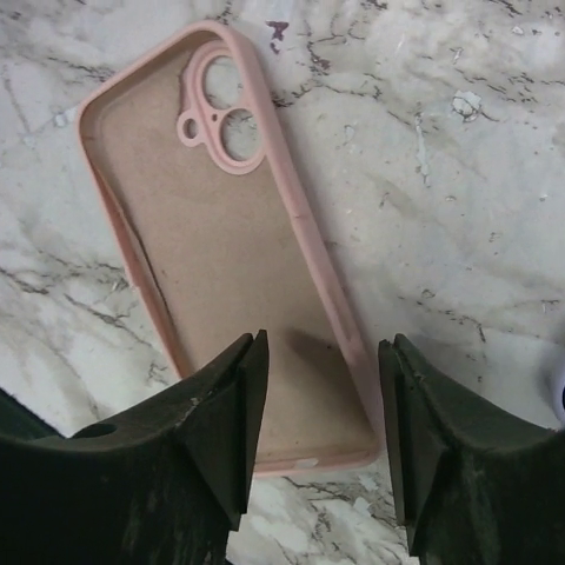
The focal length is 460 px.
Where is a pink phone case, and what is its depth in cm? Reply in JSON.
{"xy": [218, 259], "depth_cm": 16.8}
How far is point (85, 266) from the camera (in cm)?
19.2
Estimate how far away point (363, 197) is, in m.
0.145
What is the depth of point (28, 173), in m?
0.189
